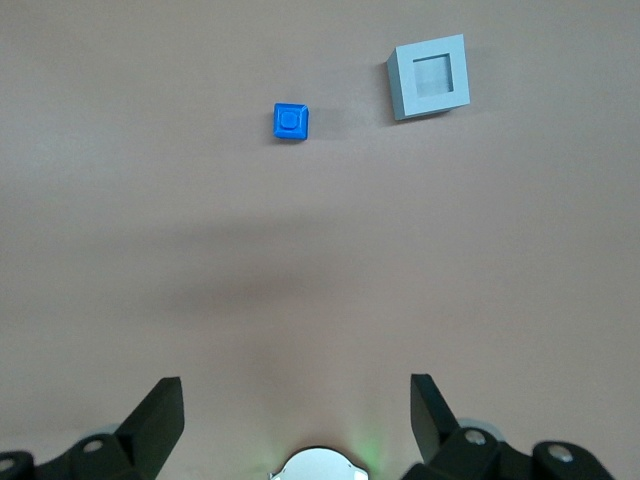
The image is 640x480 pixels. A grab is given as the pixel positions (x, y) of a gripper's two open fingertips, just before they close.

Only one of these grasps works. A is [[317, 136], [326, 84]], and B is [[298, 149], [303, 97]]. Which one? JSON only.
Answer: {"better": "B", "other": "misses"}

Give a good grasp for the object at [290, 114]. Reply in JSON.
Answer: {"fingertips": [[268, 121], [313, 123]]}

